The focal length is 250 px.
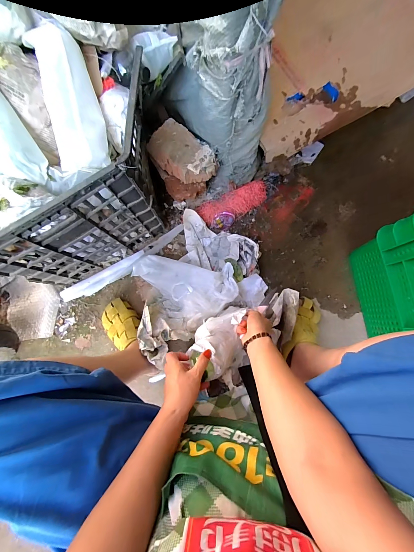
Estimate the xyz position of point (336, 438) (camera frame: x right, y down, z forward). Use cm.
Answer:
(16.3, 20.5, 31.0)

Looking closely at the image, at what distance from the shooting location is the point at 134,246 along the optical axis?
793 mm

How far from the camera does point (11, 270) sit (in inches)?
22.44

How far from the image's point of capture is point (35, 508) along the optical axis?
0.963ft

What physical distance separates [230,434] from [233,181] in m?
0.65

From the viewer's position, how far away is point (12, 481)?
0.29 meters

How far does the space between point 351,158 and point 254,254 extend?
469 millimetres

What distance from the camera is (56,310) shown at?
0.79 meters

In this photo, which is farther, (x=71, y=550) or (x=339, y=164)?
(x=339, y=164)

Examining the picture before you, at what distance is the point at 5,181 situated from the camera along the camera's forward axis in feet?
1.52

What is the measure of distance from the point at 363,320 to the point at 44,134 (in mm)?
940

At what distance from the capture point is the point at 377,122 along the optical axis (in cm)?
80.9

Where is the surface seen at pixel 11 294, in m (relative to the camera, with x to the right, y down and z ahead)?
(-0.642, 0.062, 0.812)

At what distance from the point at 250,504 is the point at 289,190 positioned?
2.541 feet

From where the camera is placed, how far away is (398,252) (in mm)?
532

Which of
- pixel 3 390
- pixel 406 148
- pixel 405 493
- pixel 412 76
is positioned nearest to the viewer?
pixel 405 493

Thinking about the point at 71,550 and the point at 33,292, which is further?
the point at 33,292

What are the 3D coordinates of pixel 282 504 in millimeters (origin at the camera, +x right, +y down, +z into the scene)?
(92, 279, 301)

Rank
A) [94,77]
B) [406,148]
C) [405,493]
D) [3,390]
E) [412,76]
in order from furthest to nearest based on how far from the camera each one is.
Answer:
[406,148] > [412,76] > [94,77] > [3,390] > [405,493]

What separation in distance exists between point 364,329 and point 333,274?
0.18 meters

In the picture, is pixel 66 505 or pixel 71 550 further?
pixel 66 505

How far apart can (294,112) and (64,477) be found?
2.946ft

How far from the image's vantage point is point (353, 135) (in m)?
0.80
